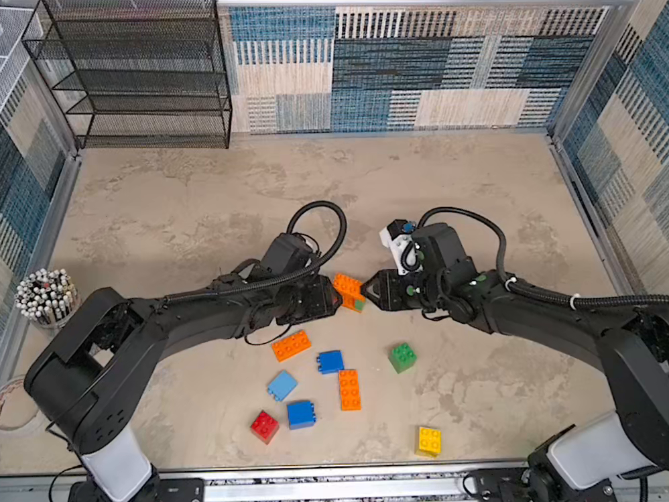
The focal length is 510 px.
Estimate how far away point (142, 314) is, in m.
0.514
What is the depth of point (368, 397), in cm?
85.6
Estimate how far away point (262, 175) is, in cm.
115.7
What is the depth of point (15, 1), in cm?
94.1
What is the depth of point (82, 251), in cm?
104.2
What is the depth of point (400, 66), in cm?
112.8
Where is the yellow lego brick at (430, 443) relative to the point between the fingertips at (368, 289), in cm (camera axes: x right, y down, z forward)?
7.5, 20.5, -14.0
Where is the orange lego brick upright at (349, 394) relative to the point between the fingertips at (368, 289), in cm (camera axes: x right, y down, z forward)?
-4.0, 16.3, -6.2
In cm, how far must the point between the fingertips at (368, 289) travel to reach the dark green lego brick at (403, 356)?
12.7
